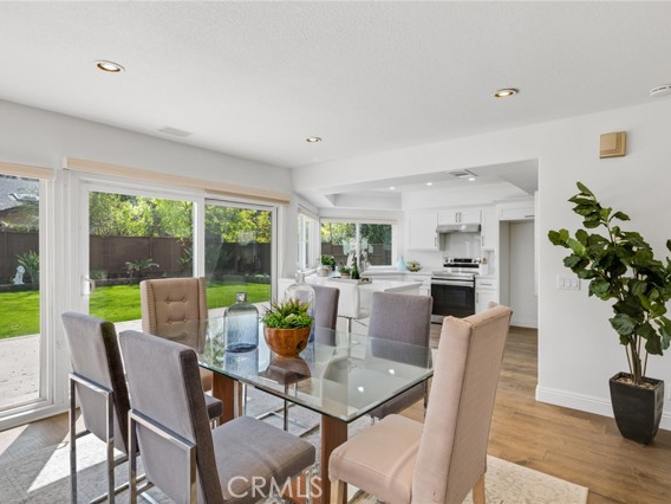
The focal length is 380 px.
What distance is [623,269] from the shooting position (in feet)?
8.36

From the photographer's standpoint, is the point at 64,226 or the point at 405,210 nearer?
the point at 64,226

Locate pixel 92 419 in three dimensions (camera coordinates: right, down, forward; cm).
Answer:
(-116, 80, 188)

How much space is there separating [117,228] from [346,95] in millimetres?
2438

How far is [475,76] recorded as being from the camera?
2361mm

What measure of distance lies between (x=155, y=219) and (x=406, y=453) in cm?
333

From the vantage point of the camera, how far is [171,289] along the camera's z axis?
3030 millimetres

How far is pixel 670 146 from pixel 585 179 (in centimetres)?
56

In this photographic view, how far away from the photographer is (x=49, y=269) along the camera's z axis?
10.3 feet

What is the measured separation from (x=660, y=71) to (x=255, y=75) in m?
2.46

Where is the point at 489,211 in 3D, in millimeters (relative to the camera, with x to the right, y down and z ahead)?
(2530, -668, 6211)

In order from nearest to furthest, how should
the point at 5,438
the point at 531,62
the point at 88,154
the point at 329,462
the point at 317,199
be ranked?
1. the point at 329,462
2. the point at 531,62
3. the point at 5,438
4. the point at 88,154
5. the point at 317,199

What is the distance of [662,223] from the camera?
2.75 m

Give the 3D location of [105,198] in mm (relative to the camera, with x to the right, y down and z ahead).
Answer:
(-2065, -484, 3514)

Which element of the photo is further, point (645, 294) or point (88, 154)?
point (88, 154)

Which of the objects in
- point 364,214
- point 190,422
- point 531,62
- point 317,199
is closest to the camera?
point 190,422

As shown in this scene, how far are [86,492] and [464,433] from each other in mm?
2036

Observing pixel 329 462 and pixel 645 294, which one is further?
pixel 645 294

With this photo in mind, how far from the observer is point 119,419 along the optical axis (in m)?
1.71

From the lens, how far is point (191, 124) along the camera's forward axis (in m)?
3.37

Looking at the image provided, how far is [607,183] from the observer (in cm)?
295

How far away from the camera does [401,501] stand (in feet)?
4.51

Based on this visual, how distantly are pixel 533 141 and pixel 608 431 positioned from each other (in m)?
2.33
